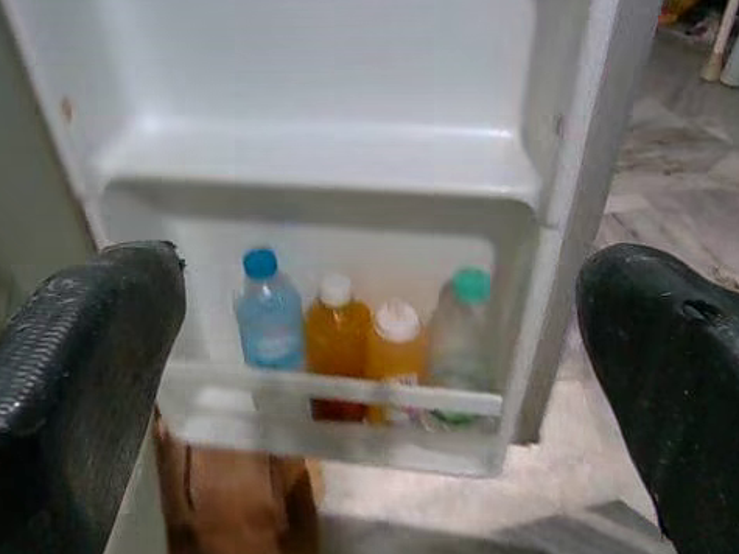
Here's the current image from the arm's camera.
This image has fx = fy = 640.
- depth at the bottom door shelf at pixel x=335, y=405: 0.629 meters.
- measured distance the green cap at pixel x=470, y=284 to the spot at x=388, y=372: 0.113 meters.
- can see the blue cap: Yes.
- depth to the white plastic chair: No white plastic chair visible.
